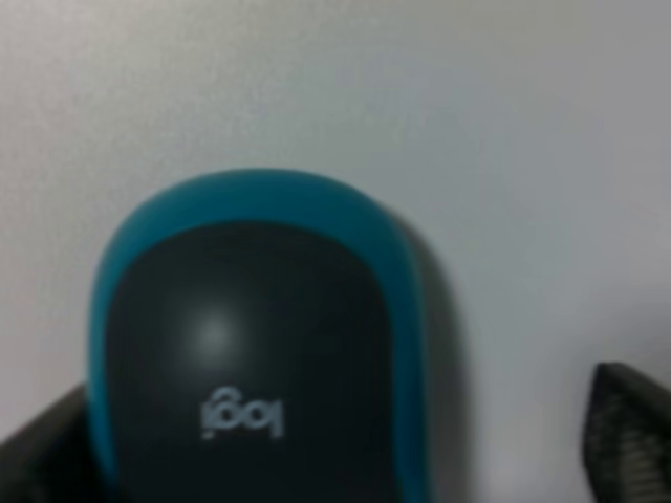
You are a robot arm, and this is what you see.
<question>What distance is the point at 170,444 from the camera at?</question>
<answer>Maybe 8.7 centimetres.</answer>
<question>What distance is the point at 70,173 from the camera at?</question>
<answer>Maybe 12.2 centimetres.</answer>
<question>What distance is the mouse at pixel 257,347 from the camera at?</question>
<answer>Maybe 8.6 centimetres.</answer>
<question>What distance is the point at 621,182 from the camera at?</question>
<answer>Maybe 12.2 centimetres.</answer>
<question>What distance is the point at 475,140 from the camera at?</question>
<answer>Maybe 12.1 centimetres.</answer>
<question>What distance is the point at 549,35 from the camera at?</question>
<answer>Maybe 11.8 centimetres.</answer>
